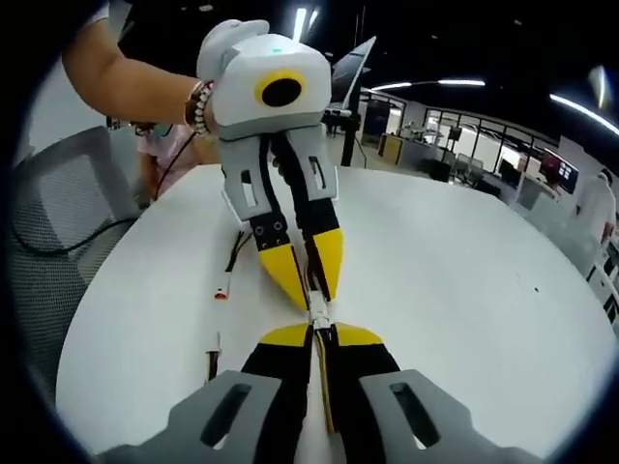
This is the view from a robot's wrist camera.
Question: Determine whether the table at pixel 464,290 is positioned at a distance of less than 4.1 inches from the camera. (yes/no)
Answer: no

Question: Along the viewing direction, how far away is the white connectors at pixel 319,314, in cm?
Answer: 13.2 centimetres

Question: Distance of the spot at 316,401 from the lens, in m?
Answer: 0.091 metres

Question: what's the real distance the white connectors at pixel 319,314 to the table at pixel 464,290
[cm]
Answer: 16.7 centimetres

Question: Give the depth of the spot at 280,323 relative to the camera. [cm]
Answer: 13.5 centimetres

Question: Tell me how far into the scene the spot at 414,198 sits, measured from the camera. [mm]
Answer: 400 millimetres

